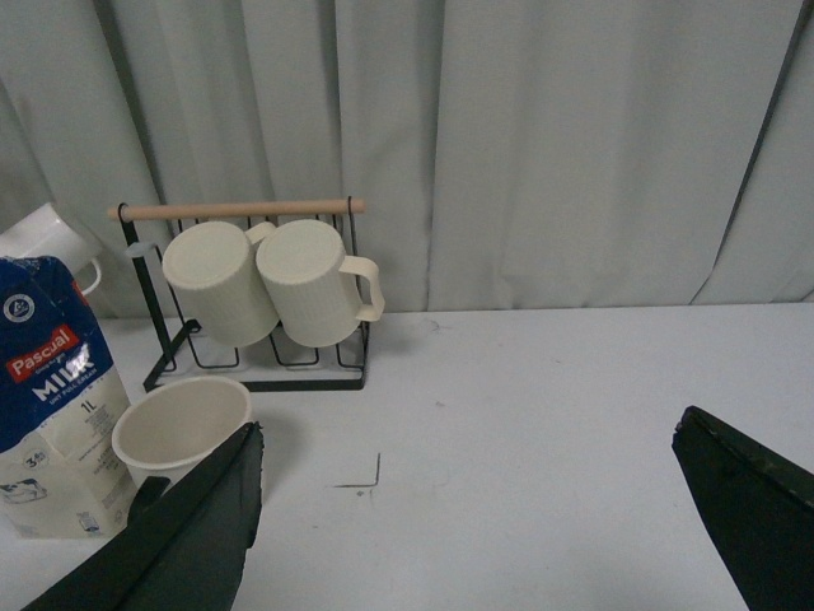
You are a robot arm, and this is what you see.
What's the grasp width for the cup at (307,267)?
A. 8.6cm B. 16.3cm C. 31.0cm D. 4.5cm
-> A
Give the 3D distance separating the small white mug at (171,429) and the cup at (307,267).
A. 73.2cm B. 35.0cm C. 16.7cm
-> C
In this picture, how far from the camera is the rack at (335,368)?
A. 17.5cm B. 30.6cm C. 53.5cm D. 93.5cm
-> C
